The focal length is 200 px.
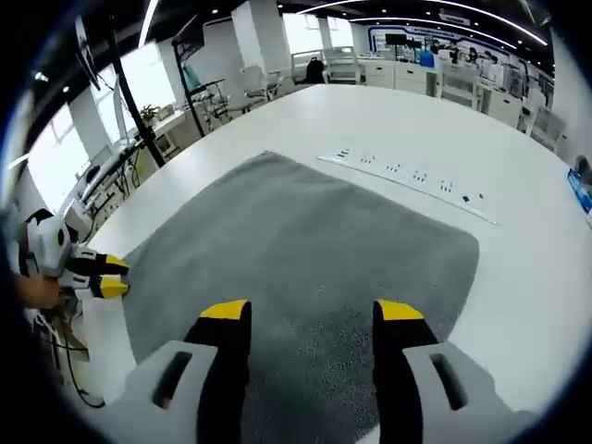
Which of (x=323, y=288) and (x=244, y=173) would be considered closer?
(x=323, y=288)

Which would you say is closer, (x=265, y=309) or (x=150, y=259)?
(x=265, y=309)

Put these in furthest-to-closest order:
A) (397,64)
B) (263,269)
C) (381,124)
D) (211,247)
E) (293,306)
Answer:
(397,64), (381,124), (211,247), (263,269), (293,306)

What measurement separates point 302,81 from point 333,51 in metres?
0.635

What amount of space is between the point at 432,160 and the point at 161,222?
471mm

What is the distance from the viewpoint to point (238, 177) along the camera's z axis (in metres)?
0.314

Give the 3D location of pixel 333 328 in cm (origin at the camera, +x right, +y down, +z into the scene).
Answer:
(2.2, 8.9, 13.5)

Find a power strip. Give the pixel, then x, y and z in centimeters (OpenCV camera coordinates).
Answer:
(407, 174), at (14.4, -5.9, 24.7)

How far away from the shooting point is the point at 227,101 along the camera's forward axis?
2612 millimetres

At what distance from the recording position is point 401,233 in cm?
18.5

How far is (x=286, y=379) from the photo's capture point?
110mm

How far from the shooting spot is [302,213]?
229mm

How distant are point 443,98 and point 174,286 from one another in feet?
8.323

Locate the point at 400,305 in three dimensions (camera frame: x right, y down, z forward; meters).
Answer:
(0.052, 0.049, 0.091)

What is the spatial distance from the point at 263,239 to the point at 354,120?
0.347 metres

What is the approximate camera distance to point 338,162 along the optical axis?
0.291 meters

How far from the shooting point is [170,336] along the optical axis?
0.459ft

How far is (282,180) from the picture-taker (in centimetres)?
28.2
